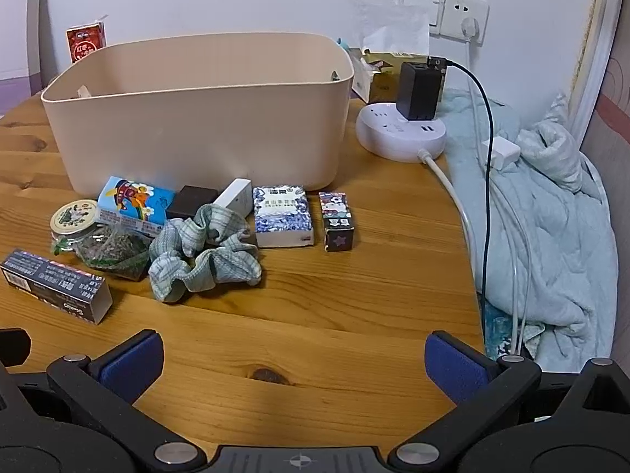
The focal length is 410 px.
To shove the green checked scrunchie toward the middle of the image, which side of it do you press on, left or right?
Left
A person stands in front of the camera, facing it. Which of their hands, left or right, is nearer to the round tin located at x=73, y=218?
Right
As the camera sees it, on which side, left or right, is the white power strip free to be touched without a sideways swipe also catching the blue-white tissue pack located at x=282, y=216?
Right
